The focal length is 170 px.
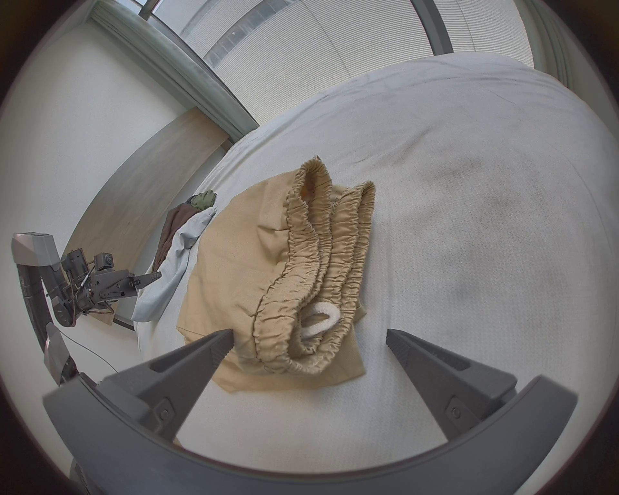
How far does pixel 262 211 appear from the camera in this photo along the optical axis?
0.572 feet

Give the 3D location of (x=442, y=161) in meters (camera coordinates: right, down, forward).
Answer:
(0.135, -0.088, 0.128)

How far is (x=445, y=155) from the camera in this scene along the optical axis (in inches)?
5.05

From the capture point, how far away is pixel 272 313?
0.082 meters

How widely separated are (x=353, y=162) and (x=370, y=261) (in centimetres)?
14.7

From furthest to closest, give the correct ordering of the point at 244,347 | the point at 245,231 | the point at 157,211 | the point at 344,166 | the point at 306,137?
1. the point at 157,211
2. the point at 306,137
3. the point at 344,166
4. the point at 245,231
5. the point at 244,347

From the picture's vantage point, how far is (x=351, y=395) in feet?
0.278

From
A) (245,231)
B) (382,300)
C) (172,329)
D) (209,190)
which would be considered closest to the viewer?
(382,300)

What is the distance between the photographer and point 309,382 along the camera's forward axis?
101mm

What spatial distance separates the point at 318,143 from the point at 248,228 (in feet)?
0.786

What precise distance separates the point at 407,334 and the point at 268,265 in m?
0.113

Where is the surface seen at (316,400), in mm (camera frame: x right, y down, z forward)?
(5, 108, 93)

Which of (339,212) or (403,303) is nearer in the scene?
(403,303)

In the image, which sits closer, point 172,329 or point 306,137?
point 172,329

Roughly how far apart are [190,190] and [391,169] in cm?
120.8

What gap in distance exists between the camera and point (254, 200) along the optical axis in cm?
19.9

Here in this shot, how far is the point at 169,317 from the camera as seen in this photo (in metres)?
0.292

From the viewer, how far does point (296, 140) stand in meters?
0.380

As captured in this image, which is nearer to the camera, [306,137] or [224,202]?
[306,137]

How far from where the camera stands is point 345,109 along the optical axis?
0.344m

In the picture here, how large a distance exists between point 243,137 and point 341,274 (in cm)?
143.0

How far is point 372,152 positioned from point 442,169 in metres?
0.098

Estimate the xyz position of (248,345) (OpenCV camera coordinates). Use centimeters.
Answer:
(-3.3, 5.3, 8.0)
